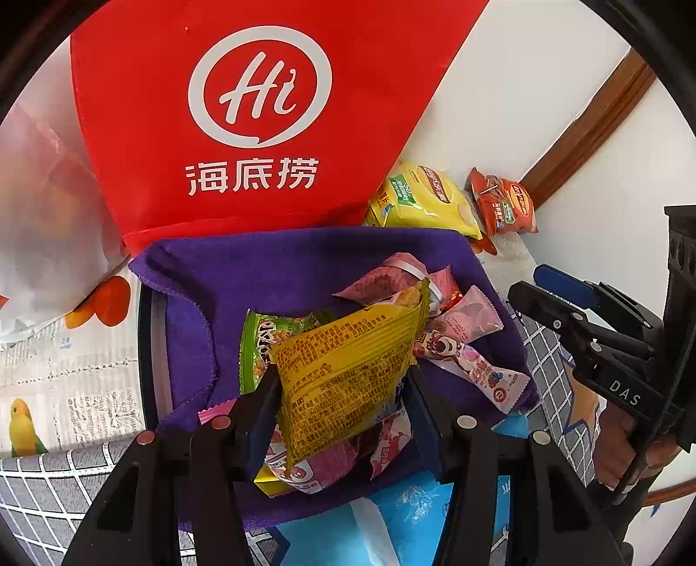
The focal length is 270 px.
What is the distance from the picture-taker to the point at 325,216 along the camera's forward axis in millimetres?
227

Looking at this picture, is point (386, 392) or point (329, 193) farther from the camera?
point (329, 193)

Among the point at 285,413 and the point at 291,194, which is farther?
the point at 291,194

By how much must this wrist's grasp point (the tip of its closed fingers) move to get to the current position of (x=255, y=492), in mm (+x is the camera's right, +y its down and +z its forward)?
(-56, 87, 3)

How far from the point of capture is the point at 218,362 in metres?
0.182

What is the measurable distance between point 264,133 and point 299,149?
2.9 centimetres

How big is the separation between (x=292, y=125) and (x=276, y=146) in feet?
0.060

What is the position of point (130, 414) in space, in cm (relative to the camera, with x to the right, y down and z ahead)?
(-16.1, 8.5, 14.2)

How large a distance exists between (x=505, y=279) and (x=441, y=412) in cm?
34.6

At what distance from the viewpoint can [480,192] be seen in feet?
1.281

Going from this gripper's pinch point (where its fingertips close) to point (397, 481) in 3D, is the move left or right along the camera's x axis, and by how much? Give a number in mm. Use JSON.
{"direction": "right", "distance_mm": 36}

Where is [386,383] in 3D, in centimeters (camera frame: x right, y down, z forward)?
(1.7, 3.1, 9.8)

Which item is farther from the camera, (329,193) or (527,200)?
(527,200)

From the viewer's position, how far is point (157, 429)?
124mm

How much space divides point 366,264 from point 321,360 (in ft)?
0.590

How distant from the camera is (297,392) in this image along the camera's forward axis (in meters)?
0.091

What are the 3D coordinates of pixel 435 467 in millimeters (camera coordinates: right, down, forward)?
(27, 49, 65)

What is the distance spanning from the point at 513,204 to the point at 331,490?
0.515 meters

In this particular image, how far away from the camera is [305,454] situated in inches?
3.66

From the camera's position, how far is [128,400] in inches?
5.76

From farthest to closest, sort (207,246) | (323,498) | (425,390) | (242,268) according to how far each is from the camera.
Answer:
(242,268), (207,246), (323,498), (425,390)

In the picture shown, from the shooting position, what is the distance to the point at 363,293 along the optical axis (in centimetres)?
22.8

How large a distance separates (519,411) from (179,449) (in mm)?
323

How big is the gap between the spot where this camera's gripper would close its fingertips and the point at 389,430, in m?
0.057

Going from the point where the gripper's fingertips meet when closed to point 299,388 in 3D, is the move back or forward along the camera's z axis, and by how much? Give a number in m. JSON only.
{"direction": "back", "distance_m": 0.039}

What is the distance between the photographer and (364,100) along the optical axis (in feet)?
0.445

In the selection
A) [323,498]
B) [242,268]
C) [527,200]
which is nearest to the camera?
[323,498]
